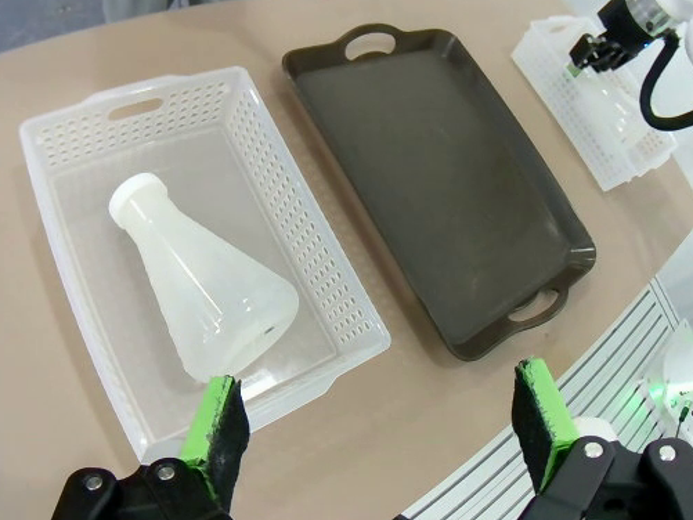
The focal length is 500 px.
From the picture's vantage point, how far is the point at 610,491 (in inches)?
3.53

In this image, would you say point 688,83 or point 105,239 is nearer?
point 105,239

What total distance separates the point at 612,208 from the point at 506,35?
0.34 m

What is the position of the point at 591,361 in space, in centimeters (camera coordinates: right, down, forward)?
(40.6, 17.3, 75.5)

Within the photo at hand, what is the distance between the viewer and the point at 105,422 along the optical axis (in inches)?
14.12

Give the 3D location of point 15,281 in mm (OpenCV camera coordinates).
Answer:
(-283, 21, 364)

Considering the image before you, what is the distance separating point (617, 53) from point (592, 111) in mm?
118

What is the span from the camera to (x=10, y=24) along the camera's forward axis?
1.33 m

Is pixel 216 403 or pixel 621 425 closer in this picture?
pixel 216 403

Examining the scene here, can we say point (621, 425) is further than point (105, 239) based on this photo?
Yes

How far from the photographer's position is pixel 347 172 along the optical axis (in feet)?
1.64

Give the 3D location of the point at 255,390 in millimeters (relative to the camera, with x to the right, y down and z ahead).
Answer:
(-78, 112, 413)

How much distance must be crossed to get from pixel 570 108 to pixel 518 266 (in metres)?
0.29

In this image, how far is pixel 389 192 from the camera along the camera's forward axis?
539mm

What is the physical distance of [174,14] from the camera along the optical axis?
1.708 ft

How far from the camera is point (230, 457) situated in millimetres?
117

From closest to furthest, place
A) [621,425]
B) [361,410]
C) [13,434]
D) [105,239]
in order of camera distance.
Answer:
[13,434] → [105,239] → [361,410] → [621,425]

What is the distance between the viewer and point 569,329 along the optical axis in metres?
0.57

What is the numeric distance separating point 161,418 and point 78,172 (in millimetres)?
235

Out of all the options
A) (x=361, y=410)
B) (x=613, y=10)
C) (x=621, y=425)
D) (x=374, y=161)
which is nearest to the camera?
(x=361, y=410)

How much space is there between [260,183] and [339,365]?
0.20m

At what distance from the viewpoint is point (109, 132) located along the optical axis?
406mm

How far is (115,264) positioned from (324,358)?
0.20 m
